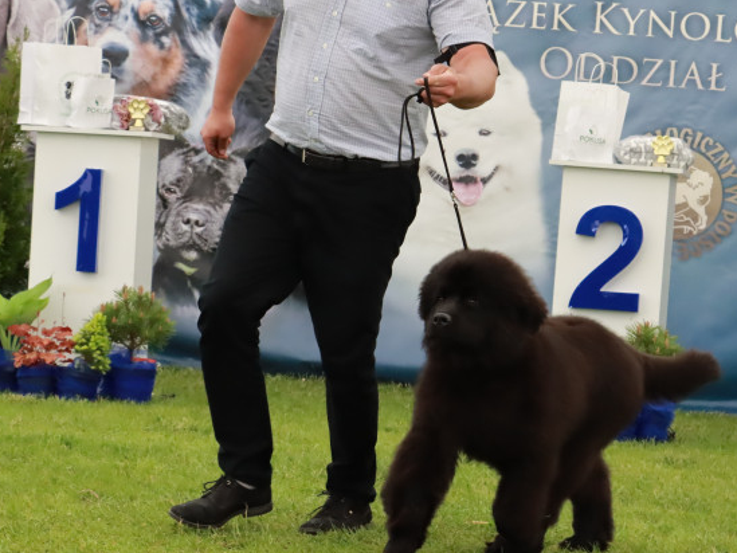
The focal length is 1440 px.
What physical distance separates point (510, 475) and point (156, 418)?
2723 mm

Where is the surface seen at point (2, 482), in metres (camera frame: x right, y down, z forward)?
(-1.11, 0.62, 4.44)

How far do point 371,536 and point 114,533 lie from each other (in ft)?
2.26

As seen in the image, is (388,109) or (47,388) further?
(47,388)

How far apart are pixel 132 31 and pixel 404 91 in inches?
173

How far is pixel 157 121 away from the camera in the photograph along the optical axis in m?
7.00

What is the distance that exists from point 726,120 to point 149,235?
313 cm

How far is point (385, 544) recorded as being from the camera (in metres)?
3.80

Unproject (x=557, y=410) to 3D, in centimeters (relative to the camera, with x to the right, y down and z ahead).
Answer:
(48, 34, 365)

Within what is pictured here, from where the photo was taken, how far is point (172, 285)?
801 cm

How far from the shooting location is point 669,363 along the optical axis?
4239 millimetres

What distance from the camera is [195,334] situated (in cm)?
802

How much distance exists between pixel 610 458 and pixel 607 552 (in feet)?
5.94

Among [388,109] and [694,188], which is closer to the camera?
[388,109]

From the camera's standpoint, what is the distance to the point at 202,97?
7913 mm

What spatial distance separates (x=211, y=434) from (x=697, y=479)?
6.22 ft

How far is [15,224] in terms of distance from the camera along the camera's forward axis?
7.18 metres

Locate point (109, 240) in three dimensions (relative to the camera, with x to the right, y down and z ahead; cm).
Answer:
(-124, -17, 692)

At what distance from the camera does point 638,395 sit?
160 inches

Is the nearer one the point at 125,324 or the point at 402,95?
the point at 402,95

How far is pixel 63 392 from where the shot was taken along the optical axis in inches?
260
